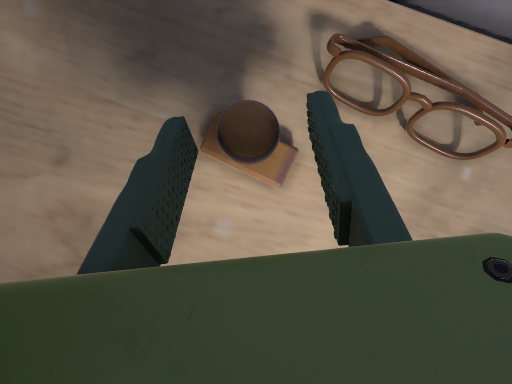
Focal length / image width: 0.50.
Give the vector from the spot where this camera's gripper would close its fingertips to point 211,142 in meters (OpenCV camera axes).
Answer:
(-0.026, 0.007, 0.036)

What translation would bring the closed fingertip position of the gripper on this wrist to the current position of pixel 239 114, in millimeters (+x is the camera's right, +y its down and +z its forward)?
(-3, 5, -21)

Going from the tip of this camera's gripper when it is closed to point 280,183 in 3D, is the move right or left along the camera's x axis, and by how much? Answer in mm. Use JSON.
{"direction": "right", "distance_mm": 20}

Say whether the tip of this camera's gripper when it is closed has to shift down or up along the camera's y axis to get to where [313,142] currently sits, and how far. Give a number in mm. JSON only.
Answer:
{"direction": "down", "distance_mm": 18}

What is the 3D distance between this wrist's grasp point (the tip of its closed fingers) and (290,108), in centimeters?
6.6

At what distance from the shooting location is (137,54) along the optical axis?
0.637 feet

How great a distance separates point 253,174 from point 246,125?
2.51 inches

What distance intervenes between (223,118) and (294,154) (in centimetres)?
6.9

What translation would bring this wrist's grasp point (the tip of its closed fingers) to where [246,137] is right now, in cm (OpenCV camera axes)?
(0.0, 1.5, -2.2)

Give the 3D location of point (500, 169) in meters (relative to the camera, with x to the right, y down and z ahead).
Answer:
(0.181, -0.017, 0.197)

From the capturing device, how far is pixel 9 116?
0.192 meters

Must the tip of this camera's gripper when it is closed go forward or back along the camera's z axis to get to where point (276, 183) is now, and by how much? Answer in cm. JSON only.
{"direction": "forward", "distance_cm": 3.7}

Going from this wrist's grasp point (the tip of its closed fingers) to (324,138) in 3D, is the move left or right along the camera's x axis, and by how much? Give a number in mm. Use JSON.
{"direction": "right", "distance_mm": 28}

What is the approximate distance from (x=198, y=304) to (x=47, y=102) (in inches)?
8.66

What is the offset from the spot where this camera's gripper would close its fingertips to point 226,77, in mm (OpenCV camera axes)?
(-18, -44, 54)

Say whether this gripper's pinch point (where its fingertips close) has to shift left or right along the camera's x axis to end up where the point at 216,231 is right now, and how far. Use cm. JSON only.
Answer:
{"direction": "left", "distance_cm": 2.5}

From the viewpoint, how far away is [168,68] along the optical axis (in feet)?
0.638

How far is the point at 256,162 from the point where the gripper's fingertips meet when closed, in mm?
28

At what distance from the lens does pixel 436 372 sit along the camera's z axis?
1.32 inches

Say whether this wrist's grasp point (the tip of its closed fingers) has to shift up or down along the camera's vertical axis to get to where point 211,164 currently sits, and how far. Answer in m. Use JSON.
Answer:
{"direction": "down", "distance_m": 0.020}
